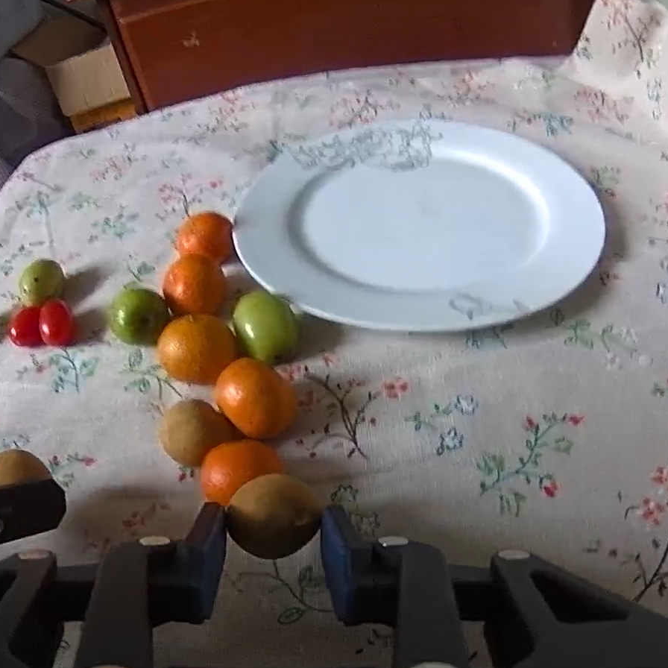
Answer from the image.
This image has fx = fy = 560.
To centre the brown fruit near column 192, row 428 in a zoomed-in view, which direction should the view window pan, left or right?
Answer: Left
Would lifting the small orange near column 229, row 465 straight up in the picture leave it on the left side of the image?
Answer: Yes
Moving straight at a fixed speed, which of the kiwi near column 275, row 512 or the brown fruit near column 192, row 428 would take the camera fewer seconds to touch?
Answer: The kiwi
